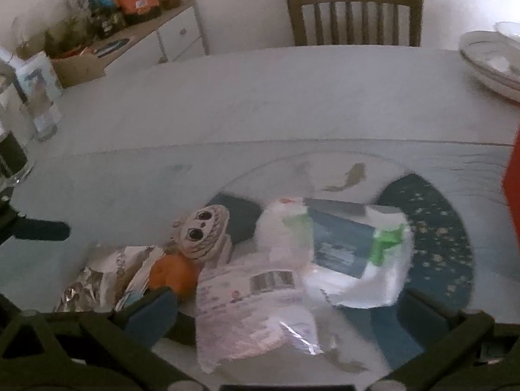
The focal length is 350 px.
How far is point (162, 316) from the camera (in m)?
0.117
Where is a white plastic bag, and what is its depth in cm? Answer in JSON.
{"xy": [350, 252], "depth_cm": 22.3}
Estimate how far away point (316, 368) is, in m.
0.206
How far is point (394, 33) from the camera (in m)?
1.020
